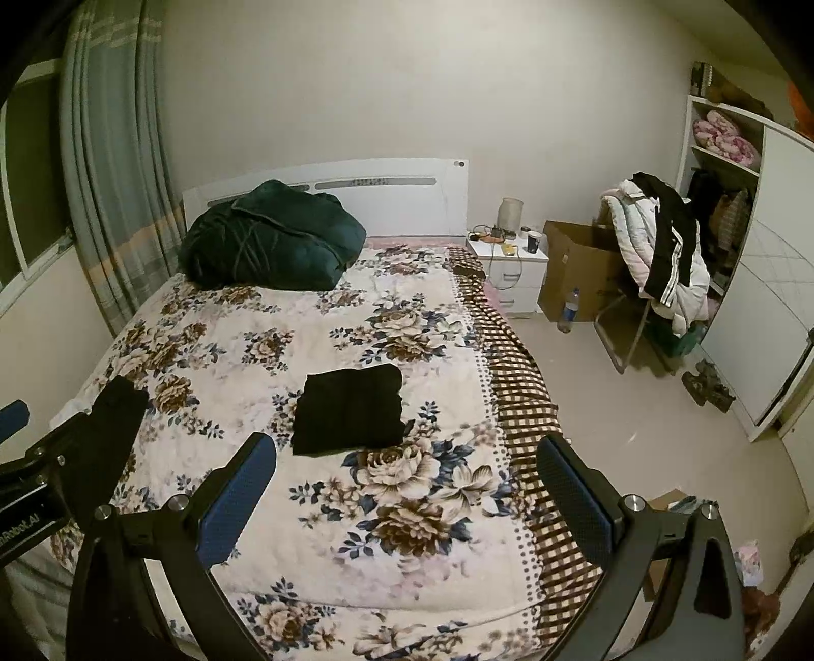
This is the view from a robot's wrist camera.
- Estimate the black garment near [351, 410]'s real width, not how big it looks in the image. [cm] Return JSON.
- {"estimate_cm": 29.5}
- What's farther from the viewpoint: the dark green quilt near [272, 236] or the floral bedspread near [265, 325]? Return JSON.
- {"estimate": "dark green quilt"}
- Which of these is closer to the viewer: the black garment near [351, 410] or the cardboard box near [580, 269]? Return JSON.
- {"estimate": "black garment"}
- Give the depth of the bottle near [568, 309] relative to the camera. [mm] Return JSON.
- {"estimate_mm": 1842}
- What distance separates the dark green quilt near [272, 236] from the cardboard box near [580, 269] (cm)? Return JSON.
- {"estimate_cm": 171.6}
